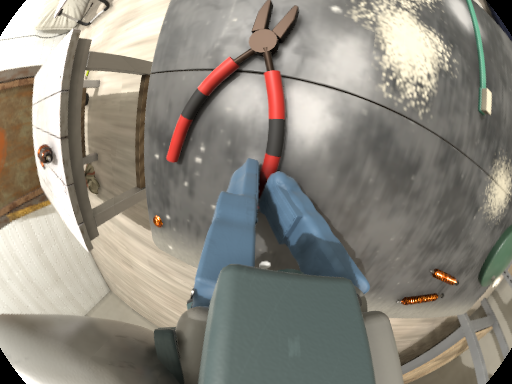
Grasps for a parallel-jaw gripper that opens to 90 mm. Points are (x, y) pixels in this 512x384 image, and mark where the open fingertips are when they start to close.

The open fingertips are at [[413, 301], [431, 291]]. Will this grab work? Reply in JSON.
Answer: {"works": false, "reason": "slips"}

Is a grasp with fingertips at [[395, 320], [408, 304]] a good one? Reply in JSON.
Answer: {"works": false, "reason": "misses"}

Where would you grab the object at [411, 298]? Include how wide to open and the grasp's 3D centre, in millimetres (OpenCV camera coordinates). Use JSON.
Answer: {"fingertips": [[412, 306], [427, 286]], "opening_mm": 44, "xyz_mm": [229, 147, 147]}

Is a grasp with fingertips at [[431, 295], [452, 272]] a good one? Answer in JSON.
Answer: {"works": false, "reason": "blocked"}

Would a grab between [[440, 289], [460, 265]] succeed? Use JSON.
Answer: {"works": true}

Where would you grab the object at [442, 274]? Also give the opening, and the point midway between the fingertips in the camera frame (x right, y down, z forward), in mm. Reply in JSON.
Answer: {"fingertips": [[434, 283], [450, 265]], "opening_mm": 33, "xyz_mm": [245, 108, 127]}

